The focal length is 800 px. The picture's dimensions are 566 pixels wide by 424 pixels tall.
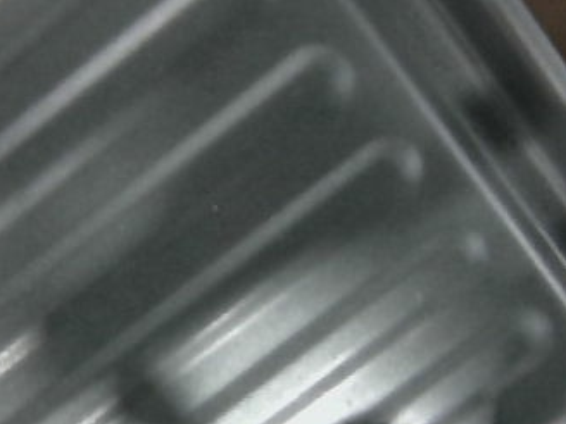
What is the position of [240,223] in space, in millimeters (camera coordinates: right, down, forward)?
(-8, 2, 143)

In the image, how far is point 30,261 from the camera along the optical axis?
142 millimetres

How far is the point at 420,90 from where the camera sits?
139mm

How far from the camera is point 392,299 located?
0.146 m

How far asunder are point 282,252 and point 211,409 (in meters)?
0.033

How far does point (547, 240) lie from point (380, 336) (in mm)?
35

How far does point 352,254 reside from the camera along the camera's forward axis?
145 mm

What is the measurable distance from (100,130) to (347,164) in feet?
0.142

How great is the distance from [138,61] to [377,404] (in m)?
0.076

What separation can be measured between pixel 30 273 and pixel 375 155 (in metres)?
0.064

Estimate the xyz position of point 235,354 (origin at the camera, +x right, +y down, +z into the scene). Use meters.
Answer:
(-0.009, 0.026, 0.147)

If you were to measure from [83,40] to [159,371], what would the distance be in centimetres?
6.0

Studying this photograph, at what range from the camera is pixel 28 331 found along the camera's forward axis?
0.144 metres

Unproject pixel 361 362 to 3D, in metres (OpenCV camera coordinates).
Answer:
(0.015, 0.028, 0.149)

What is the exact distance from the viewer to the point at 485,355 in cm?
14.9

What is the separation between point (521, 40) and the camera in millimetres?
136

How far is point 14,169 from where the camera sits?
0.139m

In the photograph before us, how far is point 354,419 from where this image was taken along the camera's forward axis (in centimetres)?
15.1
